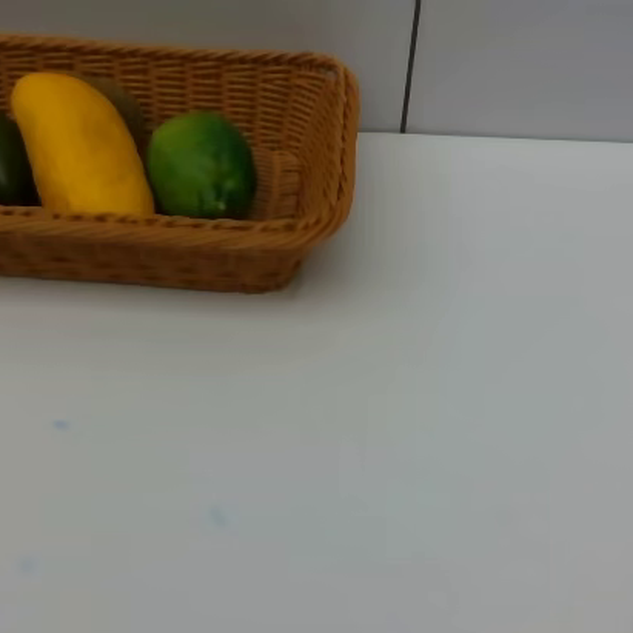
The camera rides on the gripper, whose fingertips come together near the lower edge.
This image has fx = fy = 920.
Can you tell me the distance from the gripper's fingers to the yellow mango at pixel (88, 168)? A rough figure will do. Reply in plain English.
The gap between the jaw tips and the yellow mango at pixel (88, 168) is about 437mm.

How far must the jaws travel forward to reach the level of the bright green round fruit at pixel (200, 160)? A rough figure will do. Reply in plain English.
The approach depth from the fingertips to the bright green round fruit at pixel (200, 160) is about 430mm.

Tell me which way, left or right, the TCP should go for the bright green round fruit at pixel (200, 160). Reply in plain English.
To line up with the bright green round fruit at pixel (200, 160), the gripper must shift left.

